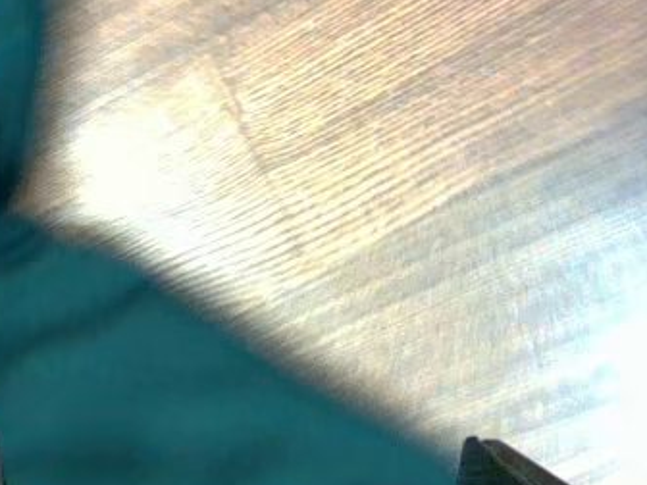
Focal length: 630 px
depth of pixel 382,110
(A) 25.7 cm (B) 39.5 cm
A
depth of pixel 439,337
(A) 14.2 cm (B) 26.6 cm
B
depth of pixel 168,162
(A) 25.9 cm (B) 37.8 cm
A
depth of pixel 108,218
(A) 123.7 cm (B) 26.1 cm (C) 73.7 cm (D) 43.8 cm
B
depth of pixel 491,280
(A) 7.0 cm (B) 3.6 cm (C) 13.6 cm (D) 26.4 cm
D
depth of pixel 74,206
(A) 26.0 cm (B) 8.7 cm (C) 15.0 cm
A
